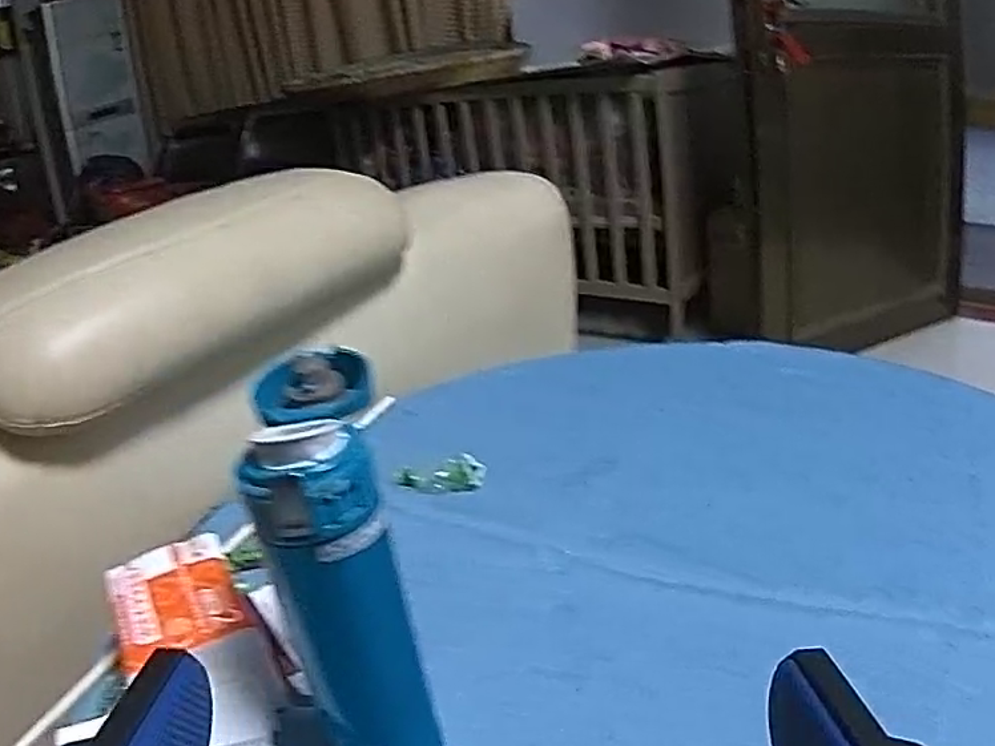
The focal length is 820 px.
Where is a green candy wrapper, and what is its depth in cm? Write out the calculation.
Pixel: (440, 479)
Edge pixels: (402, 488), (485, 468)
Size in pixels = sqrt((485 - 402)^2 + (488 - 468)^2) = 85 px
Real size ≈ 7.5 cm
Distance = focal length * real size / size in pixels = 820 * 7.5 / 85 = 72.4 cm
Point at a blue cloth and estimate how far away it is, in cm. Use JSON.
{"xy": [752, 592], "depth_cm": 54.0}
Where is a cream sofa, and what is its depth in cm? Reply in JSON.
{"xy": [20, 379], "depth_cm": 57.6}
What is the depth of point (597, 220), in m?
2.319
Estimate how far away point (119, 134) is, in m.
3.999
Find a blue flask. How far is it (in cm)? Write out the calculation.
Pixel: (341, 592)
Edge pixels: (272, 586), (396, 562)
Size in pixels = sqrt((396 - 272)^2 + (586 - 562)^2) = 126 px
Real size ≈ 5.9 cm
Distance = focal length * real size / size in pixels = 820 * 5.9 / 126 = 38.4 cm
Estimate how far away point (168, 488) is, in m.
0.708
